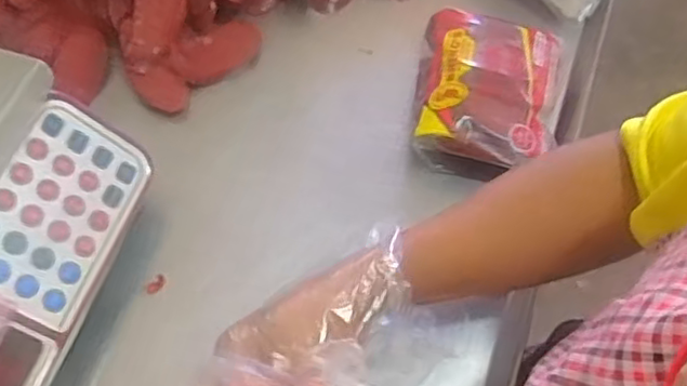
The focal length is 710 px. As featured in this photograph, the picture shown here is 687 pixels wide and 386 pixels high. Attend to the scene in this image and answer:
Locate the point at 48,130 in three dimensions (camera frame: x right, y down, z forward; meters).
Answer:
(-0.183, -0.039, 0.440)

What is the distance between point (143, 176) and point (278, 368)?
0.18 metres

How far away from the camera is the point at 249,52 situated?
1.917 ft

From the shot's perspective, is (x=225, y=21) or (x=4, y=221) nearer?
(x=4, y=221)

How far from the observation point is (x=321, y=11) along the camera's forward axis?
61.9 cm

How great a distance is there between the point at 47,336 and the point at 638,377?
1.057 feet

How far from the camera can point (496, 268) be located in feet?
1.33

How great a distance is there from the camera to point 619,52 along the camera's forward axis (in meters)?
1.96

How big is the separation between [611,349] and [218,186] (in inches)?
12.65

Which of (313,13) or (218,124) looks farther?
(313,13)

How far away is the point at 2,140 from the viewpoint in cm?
42.2

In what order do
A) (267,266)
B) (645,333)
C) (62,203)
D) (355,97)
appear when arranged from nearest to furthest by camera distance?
1. (645,333)
2. (62,203)
3. (267,266)
4. (355,97)

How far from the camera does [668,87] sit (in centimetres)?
202.0

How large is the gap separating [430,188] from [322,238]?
92 mm

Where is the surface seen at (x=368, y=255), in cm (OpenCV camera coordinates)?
(1.4, 3.6, 40.4)

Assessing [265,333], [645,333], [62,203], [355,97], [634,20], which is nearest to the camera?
[645,333]

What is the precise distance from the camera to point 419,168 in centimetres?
54.5

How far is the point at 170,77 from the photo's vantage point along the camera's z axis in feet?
1.82

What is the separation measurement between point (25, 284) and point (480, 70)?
0.34 m

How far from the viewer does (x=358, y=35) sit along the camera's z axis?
1.985ft

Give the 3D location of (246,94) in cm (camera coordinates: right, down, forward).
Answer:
(-7.7, -7.8, 56.2)

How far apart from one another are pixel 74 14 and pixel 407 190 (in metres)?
0.30

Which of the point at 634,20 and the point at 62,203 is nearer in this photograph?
the point at 62,203
